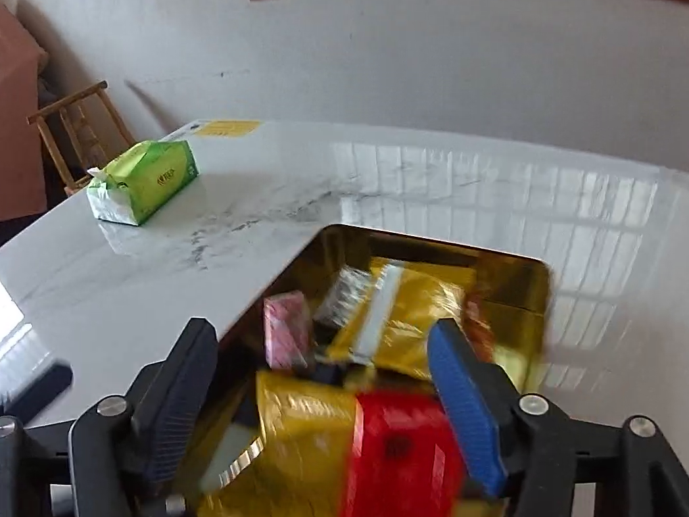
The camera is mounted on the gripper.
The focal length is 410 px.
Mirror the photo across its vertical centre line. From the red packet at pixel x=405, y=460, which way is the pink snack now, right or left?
Right.

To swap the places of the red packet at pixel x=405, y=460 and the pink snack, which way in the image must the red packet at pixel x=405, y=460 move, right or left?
Left.

